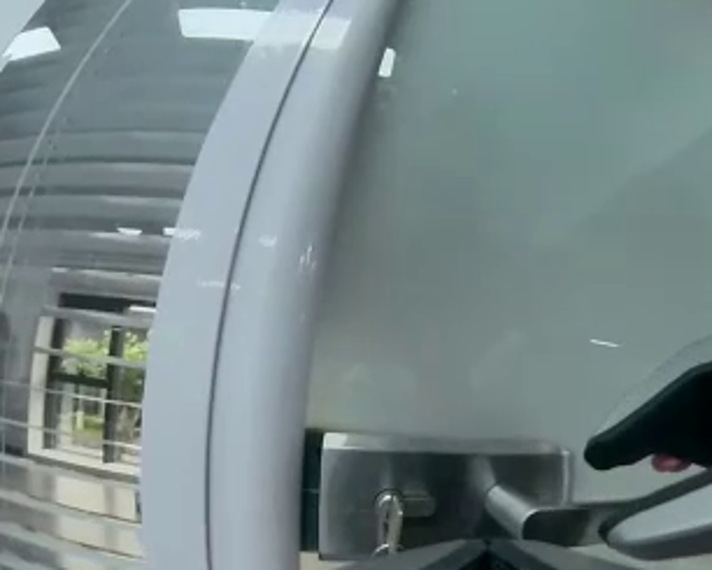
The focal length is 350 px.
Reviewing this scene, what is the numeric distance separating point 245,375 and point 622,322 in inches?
10.26

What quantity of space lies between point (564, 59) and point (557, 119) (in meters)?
0.095

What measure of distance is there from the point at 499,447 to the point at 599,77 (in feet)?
1.248

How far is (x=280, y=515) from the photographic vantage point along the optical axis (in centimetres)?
14.9

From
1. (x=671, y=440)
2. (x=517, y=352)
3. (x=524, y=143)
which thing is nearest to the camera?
(x=671, y=440)

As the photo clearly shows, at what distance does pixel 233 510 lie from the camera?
139 mm

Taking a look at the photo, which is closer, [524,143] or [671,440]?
[671,440]

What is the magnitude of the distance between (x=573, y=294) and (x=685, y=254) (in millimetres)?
153

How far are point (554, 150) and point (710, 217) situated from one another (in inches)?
8.20

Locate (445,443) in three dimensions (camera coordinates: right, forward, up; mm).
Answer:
(49, 186, -92)

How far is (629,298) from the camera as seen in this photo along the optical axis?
8.85 inches

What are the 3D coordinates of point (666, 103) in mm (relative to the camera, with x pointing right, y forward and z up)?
(336, 299, 243)

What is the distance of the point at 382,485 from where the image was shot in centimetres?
17.2

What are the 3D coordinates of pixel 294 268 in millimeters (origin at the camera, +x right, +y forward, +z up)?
(-29, 177, 8)

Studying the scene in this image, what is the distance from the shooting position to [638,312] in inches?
8.72

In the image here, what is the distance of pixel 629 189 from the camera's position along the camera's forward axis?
25.6 cm

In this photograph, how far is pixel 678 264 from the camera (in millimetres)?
237

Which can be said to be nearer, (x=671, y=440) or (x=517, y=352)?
(x=671, y=440)

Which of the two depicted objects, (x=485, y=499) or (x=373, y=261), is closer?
(x=485, y=499)

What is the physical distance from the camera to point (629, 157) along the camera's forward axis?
0.267 meters

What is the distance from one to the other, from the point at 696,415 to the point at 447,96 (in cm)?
28.3

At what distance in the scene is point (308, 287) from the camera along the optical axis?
0.182 meters

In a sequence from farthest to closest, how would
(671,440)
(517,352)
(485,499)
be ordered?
(517,352) > (485,499) > (671,440)
